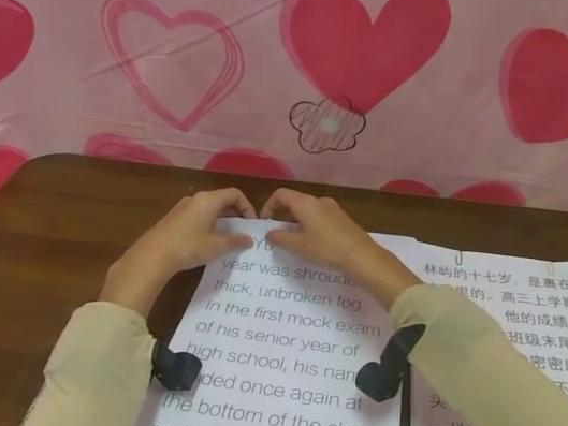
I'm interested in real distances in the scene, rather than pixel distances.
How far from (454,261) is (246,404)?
0.902ft

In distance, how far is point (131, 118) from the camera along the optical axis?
61.8cm

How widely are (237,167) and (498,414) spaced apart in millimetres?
452

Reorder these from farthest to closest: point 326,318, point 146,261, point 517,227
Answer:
point 517,227, point 326,318, point 146,261

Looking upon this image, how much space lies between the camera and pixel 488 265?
52.6 centimetres

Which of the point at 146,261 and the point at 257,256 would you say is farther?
the point at 257,256

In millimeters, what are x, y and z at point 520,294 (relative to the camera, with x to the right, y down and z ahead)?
(248, 96, 497)

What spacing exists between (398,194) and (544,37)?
259mm

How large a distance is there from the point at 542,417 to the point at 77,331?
309mm

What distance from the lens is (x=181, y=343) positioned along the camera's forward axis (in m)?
0.459

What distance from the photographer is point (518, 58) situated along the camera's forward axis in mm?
477

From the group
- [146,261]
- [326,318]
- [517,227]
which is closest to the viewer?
[146,261]

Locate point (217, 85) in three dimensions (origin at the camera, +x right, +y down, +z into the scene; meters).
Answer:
(-0.070, -0.153, 0.557)

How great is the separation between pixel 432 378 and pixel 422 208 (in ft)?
1.115

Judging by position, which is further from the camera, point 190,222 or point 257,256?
point 257,256

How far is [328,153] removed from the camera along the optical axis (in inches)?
23.65

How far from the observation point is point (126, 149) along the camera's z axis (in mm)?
655

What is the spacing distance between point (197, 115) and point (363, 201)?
0.235m

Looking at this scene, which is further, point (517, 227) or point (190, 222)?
point (517, 227)

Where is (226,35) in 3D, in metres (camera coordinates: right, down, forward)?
(-0.055, -0.195, 0.511)

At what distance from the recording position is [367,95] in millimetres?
535

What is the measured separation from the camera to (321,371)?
1.430 ft

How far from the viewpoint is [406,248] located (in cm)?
54.7
